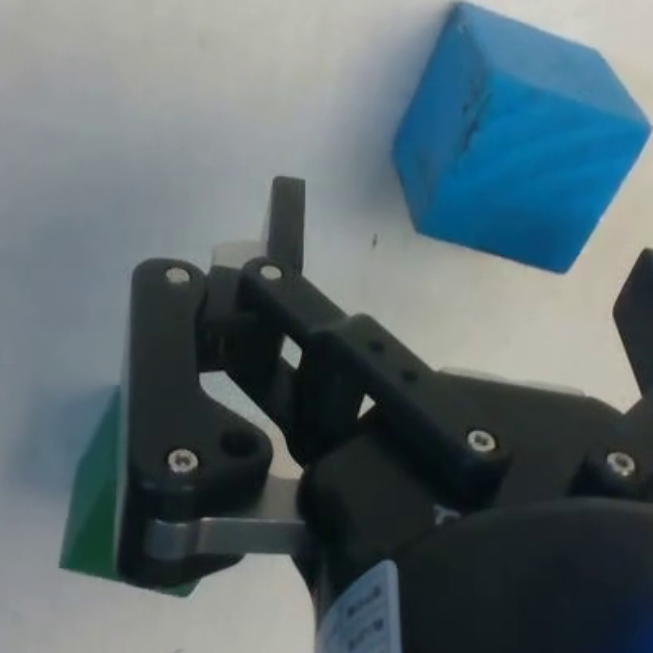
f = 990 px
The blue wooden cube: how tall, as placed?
5 cm
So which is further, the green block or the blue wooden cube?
the green block
